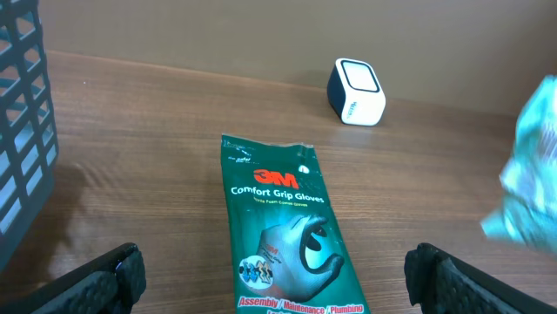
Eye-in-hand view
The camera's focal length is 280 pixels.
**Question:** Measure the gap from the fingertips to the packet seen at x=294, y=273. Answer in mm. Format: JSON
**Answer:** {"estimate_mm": 169}

